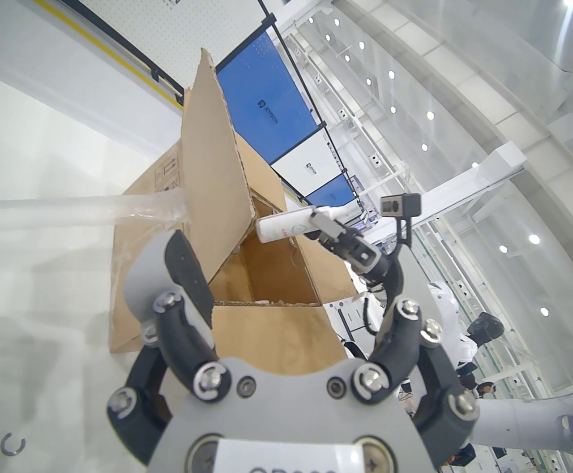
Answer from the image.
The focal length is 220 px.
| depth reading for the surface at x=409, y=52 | 4.7m |
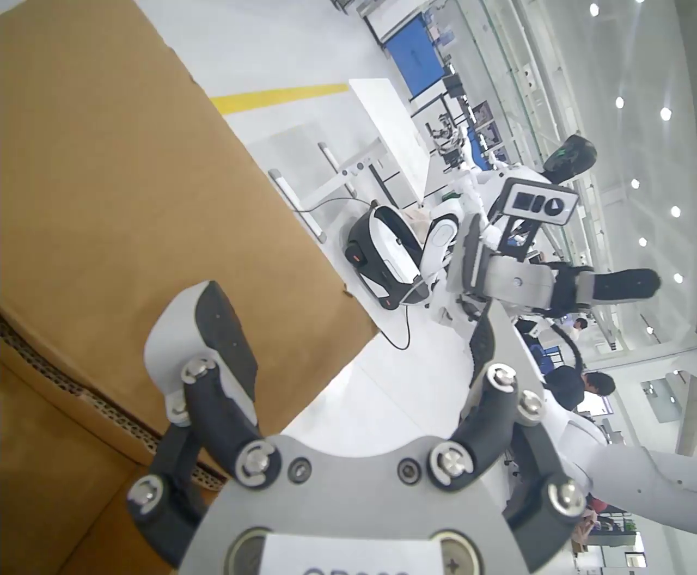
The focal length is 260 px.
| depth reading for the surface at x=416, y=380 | 2.0m |
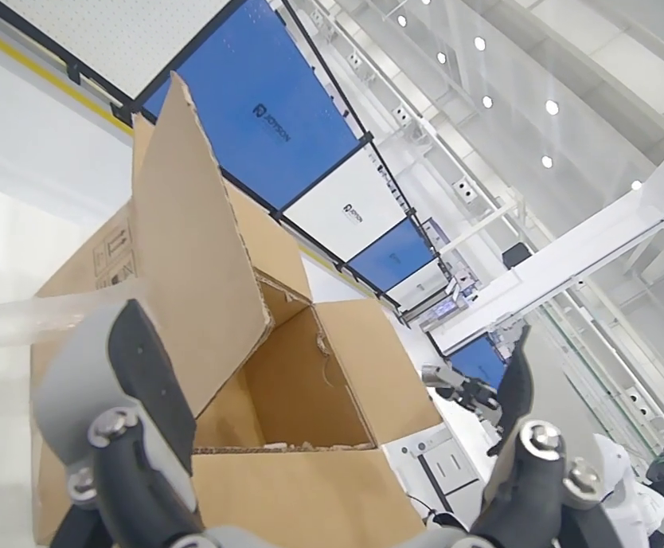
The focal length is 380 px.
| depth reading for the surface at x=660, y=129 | 4.5m |
